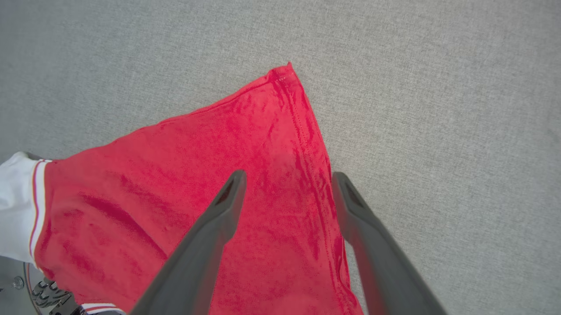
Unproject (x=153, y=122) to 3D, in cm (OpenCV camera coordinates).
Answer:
(-12.4, -3.4, 20.8)

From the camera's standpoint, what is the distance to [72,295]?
22.7 cm

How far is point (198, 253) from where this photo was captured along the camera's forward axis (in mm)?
61

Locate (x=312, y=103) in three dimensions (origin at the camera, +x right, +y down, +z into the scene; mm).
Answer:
(29, -48, 193)

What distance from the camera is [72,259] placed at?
21.4 centimetres

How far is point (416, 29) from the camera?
0.190 meters

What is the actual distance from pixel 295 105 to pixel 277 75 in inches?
1.26

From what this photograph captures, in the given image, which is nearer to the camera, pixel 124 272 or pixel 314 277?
pixel 314 277

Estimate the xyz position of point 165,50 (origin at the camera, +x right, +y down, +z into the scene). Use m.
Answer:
(-0.115, -0.107, 0.210)

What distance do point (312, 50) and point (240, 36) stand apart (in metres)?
0.070

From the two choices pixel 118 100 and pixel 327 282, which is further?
pixel 118 100

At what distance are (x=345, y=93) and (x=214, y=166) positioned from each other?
0.453ft

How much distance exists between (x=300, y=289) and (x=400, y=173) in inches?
5.37

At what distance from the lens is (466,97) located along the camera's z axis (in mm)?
182

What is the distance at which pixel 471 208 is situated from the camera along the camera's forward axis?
0.587ft

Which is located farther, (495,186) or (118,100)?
(118,100)

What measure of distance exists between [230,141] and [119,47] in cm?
15.6

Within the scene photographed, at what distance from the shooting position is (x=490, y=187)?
0.178 m

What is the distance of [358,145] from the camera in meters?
0.188

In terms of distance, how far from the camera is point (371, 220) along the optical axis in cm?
7.6

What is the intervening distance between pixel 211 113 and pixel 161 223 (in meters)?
0.118
